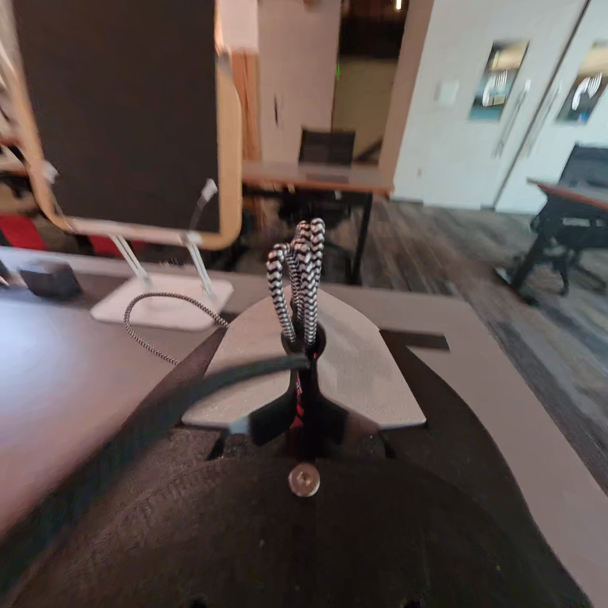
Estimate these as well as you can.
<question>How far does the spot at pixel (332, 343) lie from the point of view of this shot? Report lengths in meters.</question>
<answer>The spot at pixel (332, 343) is at a depth of 0.089 m.</answer>
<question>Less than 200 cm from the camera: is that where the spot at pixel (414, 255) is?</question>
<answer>nope</answer>
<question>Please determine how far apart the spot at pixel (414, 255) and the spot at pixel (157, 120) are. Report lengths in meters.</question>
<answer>Measured in 3D, the distance from the spot at pixel (414, 255) to the spot at pixel (157, 120) is 2.539 m.</answer>
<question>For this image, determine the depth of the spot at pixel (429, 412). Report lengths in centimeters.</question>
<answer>Seen from the camera, the spot at pixel (429, 412) lies at a depth of 6.7 cm.</answer>
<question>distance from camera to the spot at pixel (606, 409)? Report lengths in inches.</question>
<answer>From the viewpoint of this photo, the spot at pixel (606, 409) is 46.9 in away.</answer>
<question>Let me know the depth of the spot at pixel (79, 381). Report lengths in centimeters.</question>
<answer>The camera sees the spot at pixel (79, 381) at a depth of 35.6 cm.</answer>
